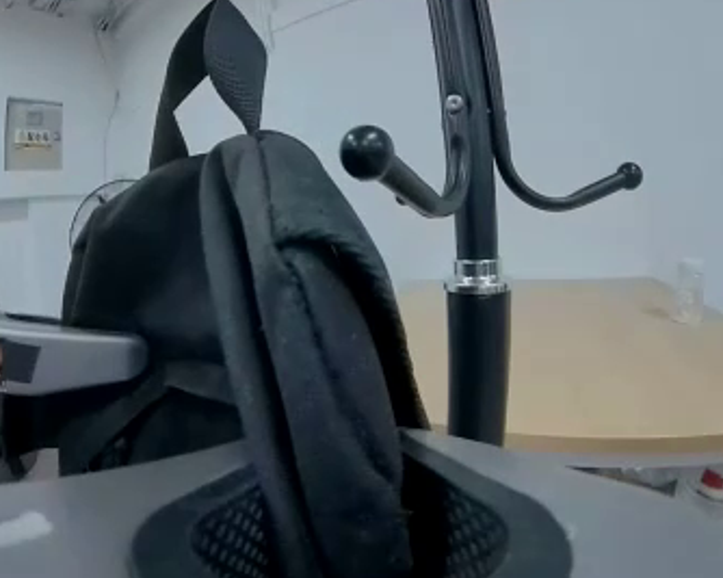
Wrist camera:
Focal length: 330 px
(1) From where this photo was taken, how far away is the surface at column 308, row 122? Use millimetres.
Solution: 1459 millimetres.
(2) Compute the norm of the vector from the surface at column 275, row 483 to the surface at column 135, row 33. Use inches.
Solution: 127.1 inches.
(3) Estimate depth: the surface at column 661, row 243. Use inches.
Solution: 37.6 inches.
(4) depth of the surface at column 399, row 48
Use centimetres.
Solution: 120.1 centimetres.
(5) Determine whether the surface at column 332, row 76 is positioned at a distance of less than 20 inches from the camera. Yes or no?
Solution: No.
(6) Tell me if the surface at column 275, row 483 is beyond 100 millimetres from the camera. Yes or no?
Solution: No.
